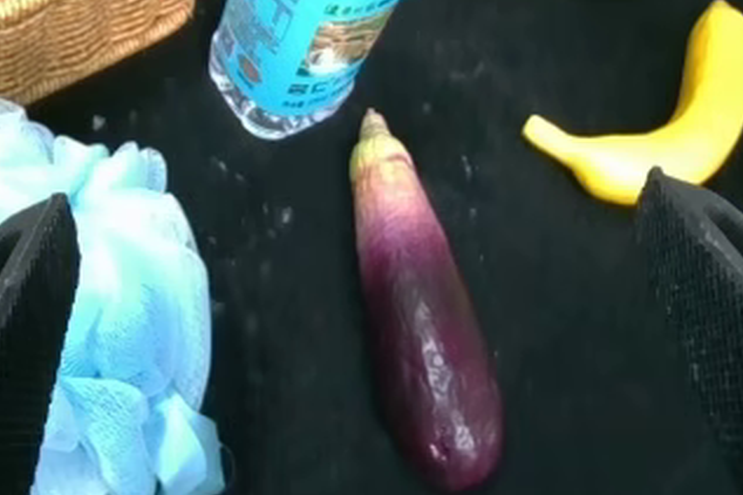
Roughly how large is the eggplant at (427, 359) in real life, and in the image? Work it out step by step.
Real size: about 15.4 cm
Opposite edges: (360, 138), (467, 488)
Apparent size = sqrt((467 - 360)^2 + (488 - 138)^2) = 366 px
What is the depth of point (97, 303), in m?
0.20
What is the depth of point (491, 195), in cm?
36.9
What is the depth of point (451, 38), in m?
0.41
